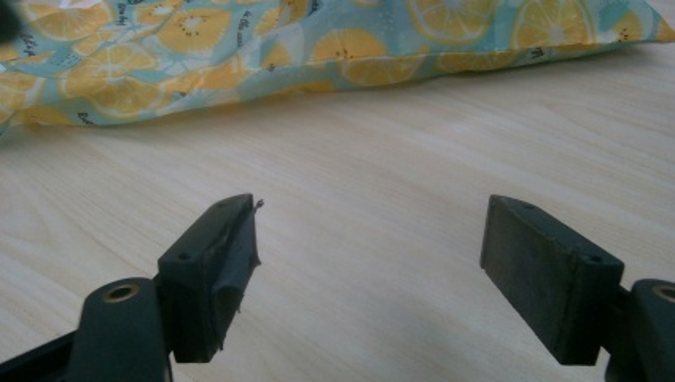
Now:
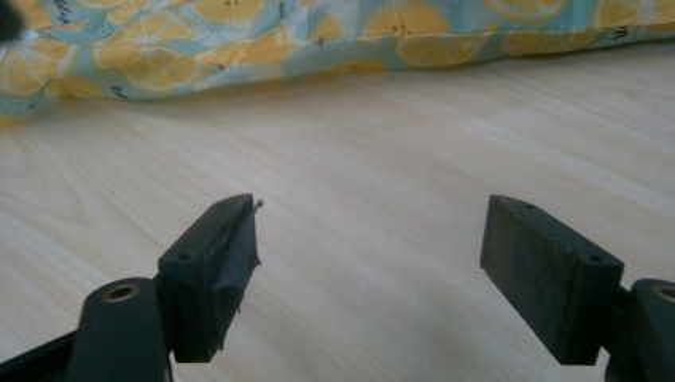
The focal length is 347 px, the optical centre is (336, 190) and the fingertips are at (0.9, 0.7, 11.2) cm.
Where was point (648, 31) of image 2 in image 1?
[560, 50]
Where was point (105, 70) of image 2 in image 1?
[72, 99]
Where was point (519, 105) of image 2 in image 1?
[456, 119]
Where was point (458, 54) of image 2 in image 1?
[398, 74]
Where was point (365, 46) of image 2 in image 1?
[313, 71]
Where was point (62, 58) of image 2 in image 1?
[29, 89]
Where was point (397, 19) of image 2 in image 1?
[339, 46]
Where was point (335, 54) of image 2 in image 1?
[285, 79]
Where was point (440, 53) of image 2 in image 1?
[381, 74]
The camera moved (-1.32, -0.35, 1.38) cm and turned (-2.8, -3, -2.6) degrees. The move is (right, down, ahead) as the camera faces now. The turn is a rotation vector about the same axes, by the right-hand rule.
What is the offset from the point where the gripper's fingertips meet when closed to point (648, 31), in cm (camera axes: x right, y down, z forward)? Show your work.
Match in image 1: (560, 50)
Lens distortion: small
With the camera's turn undone = (560, 50) rotated by (2.8, 3, 2.6) degrees = (599, 36)
Disparity in x = 599 − 648 = -49 px
Pixels from centre = 599 − 336 = 263 px
Depth = (focal length × move right − pixels from centre × move ahead) / disparity = (347 × (-1.32) − 263 × 1.38) / (-49) = (-458.04 − 362.94) / (-49) = -820.98 / (-49) = 16.8 cm
Right of the camera = (x − centre x) × depth / focal length = (648 − 336) × 16.8 / 347 = 15.1 cm
Down from the camera = (y − centre y) × depth / focal length = (31 − 190) × 16.8 / 347 = -7.7 cm
From the fingertips = (right, down, depth) − fingertips = (15.1, -7.7, 16.8) − (0.9, 0.7, 11.2) = (14.2, -8.4, 5.6) cm
Between the fingers? no
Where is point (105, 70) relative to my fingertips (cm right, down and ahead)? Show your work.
Match in image 1: (72, 99)
Lens distortion: small
With the camera's turn undone = (72, 99) rotated by (2.8, 3, 2.6) degrees = (101, 73)
Disparity in x = 101 − 105 = -4 px, too small to triangulate
Depth ≈ 17.4 cm
Right of the camera = (x − centre x) × depth / focal length = (105 − 336) × 17.4 / 347 = -11.6 cm
Down from the camera = (y − centre y) × depth / focal length = (70 − 190) × 17.4 / 347 = -6.0 cm
From the fingertips = (right, down, depth) − fingertips = (-11.6, -6.0, 17.4) − (0.9, 0.7, 11.2) = (-12.5, -6.7, 6.2) cm
Between the fingers? no
